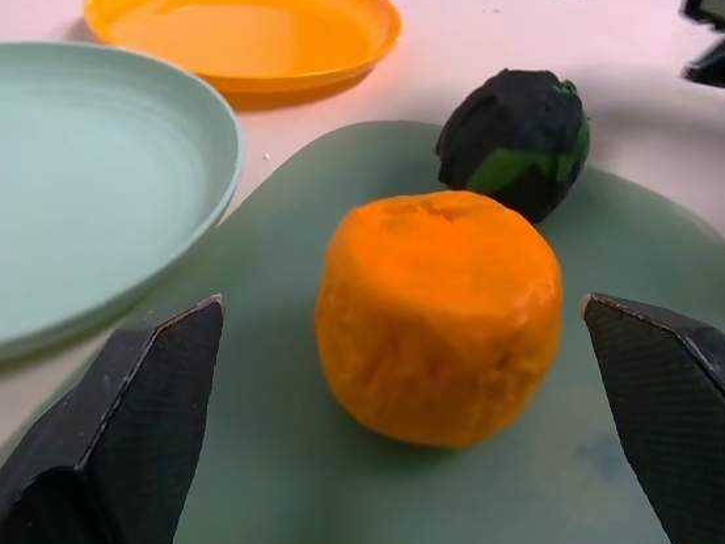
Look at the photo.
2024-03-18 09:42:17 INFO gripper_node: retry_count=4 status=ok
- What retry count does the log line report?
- The log line reports a retry count of 4.
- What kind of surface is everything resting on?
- Things are resting on a pale, pinkish-white surface, part of which is covered by a flat green piece.
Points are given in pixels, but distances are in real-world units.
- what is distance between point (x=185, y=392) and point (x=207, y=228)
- 4.1 in
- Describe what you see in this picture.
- Two dark gripper fingers are on either side of a lumpy orange object, with a dark green and black ball and some plates nearby.
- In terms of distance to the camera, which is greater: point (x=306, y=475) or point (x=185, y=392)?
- point (x=306, y=475)
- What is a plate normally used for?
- Serving or holding food
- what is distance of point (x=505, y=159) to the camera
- 7.5 in
